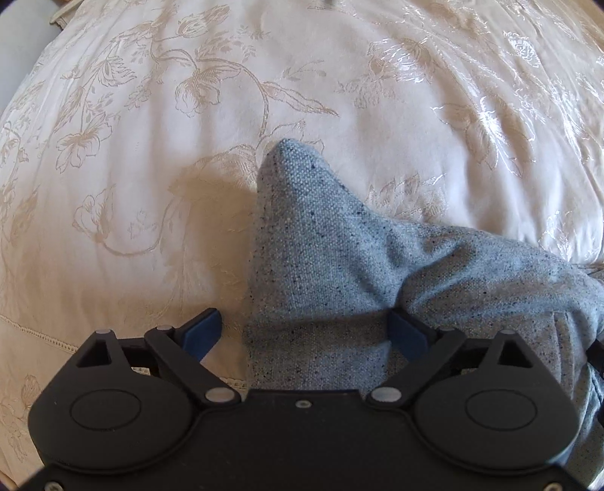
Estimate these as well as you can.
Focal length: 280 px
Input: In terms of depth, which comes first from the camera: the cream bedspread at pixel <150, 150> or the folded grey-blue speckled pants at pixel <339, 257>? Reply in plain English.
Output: For the cream bedspread at pixel <150, 150> versus the folded grey-blue speckled pants at pixel <339, 257>, closer to the camera is the folded grey-blue speckled pants.
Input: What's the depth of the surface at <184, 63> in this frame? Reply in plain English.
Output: The distance from the camera to the surface at <184, 63> is 0.189 meters.
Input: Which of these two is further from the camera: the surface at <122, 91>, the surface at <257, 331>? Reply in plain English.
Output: When the surface at <122, 91> and the surface at <257, 331> are compared by camera distance, the farther is the surface at <122, 91>.
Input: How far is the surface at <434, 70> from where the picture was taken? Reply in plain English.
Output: The camera is separated from the surface at <434, 70> by 0.169 meters.
